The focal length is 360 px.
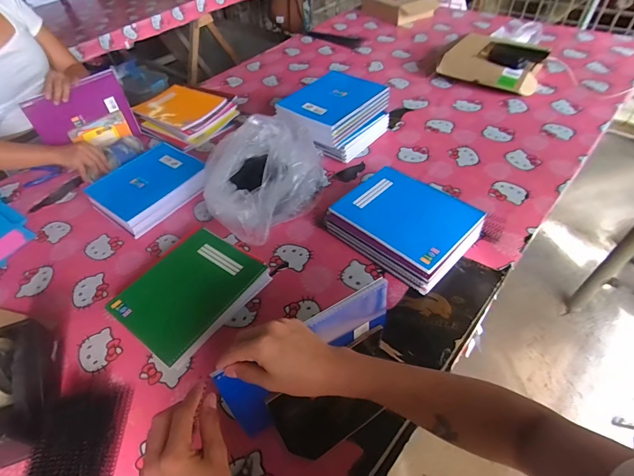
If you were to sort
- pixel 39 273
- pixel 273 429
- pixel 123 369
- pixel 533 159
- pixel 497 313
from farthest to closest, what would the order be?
pixel 497 313
pixel 533 159
pixel 39 273
pixel 123 369
pixel 273 429

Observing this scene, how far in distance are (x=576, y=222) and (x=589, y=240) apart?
0.417ft

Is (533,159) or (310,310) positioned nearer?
(310,310)

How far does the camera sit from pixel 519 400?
387 millimetres

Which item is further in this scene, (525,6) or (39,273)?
(525,6)

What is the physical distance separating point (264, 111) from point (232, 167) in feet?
1.66

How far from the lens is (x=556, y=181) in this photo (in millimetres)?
946

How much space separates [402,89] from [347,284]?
852mm

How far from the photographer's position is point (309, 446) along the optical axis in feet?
1.90

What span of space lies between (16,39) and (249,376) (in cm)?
124.2

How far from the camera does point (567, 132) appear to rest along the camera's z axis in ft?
3.58

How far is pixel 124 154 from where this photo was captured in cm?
100.6

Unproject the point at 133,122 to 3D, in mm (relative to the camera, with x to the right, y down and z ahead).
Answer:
(-578, -361, 1104)

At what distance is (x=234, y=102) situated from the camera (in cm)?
119.0

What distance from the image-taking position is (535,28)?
134.5 centimetres

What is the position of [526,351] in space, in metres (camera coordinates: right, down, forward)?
(0.932, 0.509, 1.636)

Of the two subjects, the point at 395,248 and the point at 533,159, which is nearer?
the point at 395,248

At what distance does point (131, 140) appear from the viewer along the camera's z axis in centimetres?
106.5

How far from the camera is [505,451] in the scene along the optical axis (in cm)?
35.3

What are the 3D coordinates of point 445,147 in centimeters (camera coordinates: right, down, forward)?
(36.1, -25.5, 104.1)

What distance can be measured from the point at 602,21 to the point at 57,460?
231.2 centimetres

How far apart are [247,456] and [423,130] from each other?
0.99 m

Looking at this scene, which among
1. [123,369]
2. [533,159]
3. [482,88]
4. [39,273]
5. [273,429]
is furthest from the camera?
[482,88]
